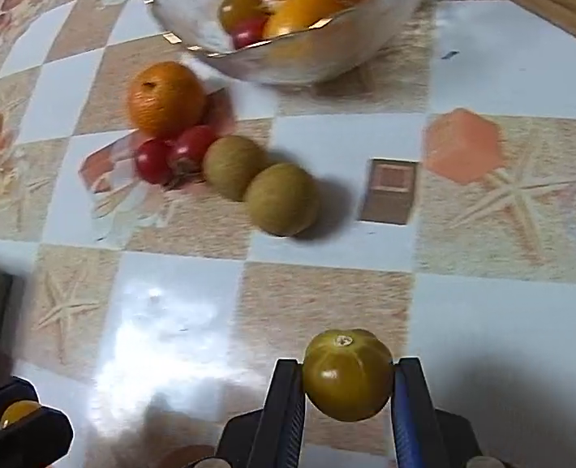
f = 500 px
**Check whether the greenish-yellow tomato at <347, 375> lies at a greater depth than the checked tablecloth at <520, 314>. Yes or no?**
no

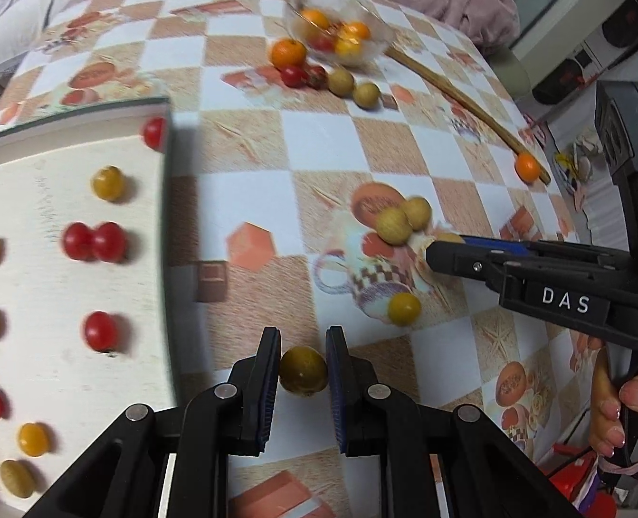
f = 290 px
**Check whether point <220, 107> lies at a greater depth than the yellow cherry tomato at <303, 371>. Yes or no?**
yes

